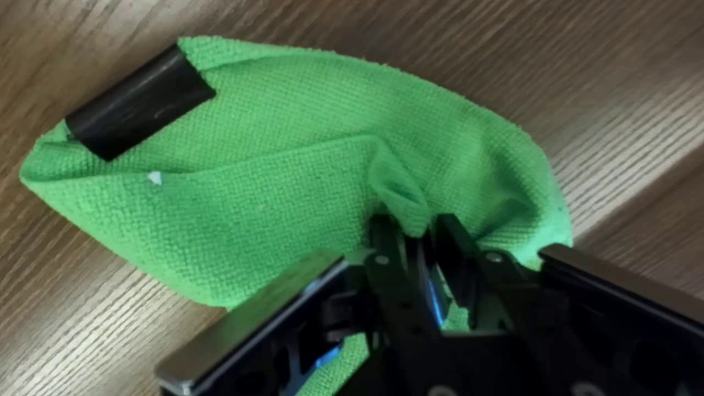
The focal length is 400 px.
### What's the camera depth reading for the black strip near <140, 102>? Reply in plain English.
Somewhere near 14.8 cm.

### Work out how far the point at <434, 164> is from the camera's viewpoint. Reply in plain English.
It's 16.6 cm away.

### depth from camera for the point at <285, 320>
Reply in plain English.
The camera is 10.1 cm from the point at <285, 320>.

### what depth is the point at <81, 62> at
Reply in plain English.
Looks like 15.9 cm.

### Depth reading at the point at <493, 35>? Reply in plain English.
The depth is 16.7 cm.

### Is distance camera to the point at <335, 140> smaller than 30 cm? Write 1 for yes and 0 for no.
1

